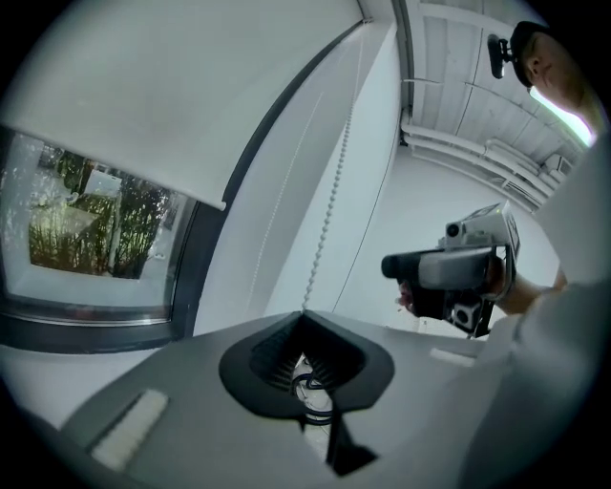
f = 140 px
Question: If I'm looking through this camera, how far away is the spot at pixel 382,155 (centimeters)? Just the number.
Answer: 66.1

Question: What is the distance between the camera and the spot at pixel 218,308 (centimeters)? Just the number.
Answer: 33.1

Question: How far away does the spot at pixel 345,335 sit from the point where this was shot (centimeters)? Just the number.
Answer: 6.8

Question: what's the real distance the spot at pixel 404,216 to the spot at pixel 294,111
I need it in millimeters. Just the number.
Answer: 1632

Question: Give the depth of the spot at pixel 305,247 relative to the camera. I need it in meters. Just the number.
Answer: 0.283

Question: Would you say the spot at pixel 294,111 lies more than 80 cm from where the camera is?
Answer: Nope.

